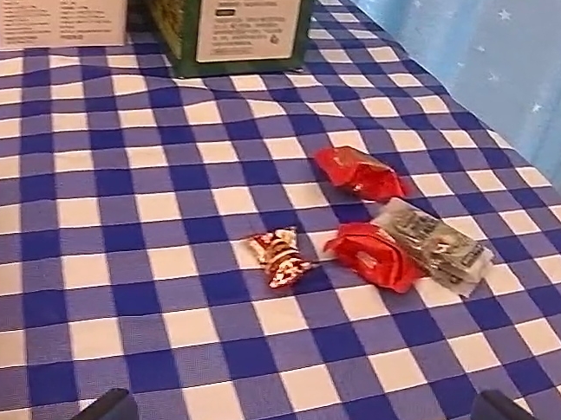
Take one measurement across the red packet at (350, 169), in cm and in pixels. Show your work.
Physical size ≈ 7.4 cm
Opposite edges: (316, 152), (403, 196)
Size in pixels = √((403 - 316)² + (196 - 152)²) = 97 px
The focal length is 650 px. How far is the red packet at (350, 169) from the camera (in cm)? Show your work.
Distance from the camera = focal length · physical size / size in pixels = 650 · 7.4 / 97 = 49.6 cm
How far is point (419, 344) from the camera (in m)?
0.40
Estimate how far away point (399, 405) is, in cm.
36.0
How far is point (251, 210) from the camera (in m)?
0.46
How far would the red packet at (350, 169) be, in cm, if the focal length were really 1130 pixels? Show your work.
Distance from the camera = focal length · physical size / size in pixels = 1130 · 7.4 / 97 = 86.2 cm
